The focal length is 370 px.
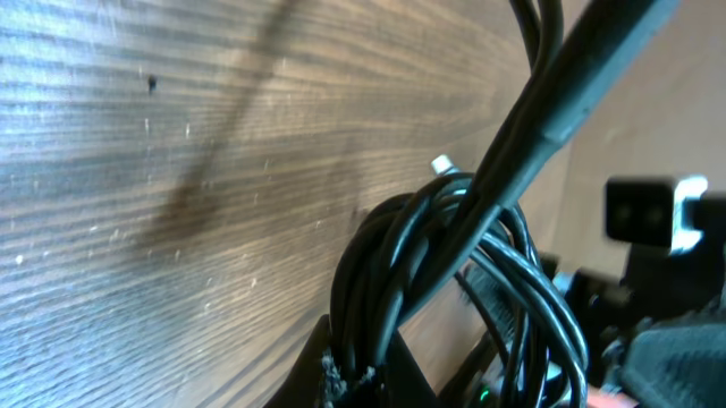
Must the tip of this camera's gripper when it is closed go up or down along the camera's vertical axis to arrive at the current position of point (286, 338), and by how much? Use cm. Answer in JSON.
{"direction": "down", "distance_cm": 3.3}

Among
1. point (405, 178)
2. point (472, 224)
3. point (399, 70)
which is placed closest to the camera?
point (472, 224)

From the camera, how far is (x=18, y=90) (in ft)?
0.29

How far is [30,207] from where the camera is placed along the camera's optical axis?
0.308 ft

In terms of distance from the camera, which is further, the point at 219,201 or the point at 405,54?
the point at 405,54

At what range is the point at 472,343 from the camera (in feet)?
1.50

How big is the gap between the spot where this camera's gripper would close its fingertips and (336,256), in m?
0.11

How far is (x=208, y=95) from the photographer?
12.5 cm

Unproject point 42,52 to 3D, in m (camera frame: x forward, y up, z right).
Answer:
(0.090, 0.037, -0.079)

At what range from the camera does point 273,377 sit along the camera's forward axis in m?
0.18

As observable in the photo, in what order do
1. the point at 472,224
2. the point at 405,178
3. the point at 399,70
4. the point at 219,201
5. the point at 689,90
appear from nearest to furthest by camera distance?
the point at 472,224 → the point at 219,201 → the point at 399,70 → the point at 405,178 → the point at 689,90

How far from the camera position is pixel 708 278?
18.5cm

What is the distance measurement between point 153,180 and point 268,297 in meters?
0.07

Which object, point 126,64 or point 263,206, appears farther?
point 263,206

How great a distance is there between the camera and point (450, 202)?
94 mm

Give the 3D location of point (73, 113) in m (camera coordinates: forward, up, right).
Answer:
(0.097, 0.024, -0.077)

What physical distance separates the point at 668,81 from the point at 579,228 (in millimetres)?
329

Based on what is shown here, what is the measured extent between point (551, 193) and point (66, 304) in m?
0.75

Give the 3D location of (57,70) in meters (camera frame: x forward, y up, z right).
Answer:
(0.093, 0.034, -0.078)

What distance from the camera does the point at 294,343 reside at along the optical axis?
18.8 cm

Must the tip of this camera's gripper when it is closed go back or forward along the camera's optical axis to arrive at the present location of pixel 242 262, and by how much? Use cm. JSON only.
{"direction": "forward", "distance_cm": 5.6}

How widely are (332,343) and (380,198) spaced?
0.15 metres

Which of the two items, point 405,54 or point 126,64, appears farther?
point 405,54

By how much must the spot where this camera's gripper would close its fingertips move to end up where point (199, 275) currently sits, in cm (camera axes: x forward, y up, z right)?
(4.1, 0.7, -6.0)

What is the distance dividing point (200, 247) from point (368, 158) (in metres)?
0.10

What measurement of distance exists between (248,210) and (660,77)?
0.84 m

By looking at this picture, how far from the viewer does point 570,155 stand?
0.80 meters
